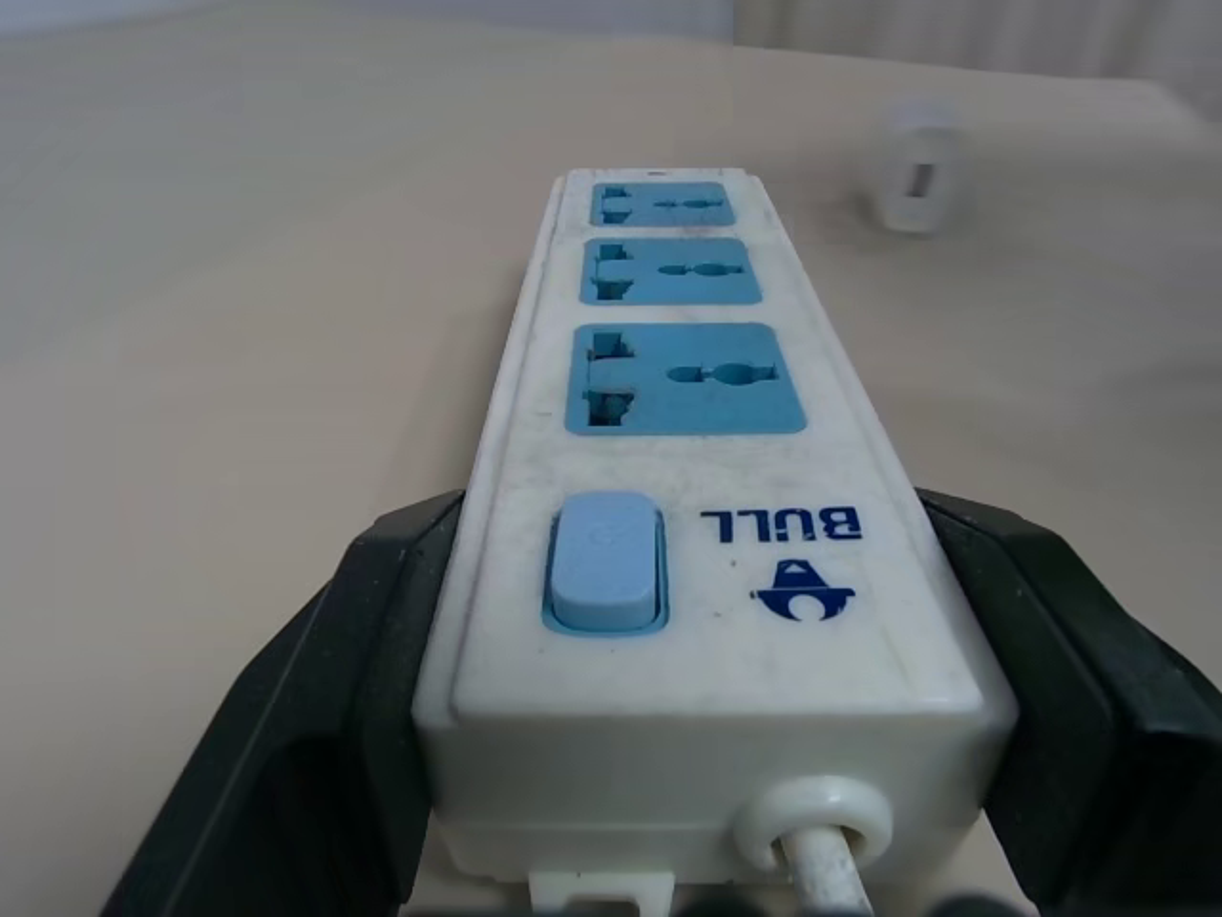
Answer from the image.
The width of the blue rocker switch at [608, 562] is 12 mm.
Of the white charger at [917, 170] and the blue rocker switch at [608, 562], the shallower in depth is the blue rocker switch.
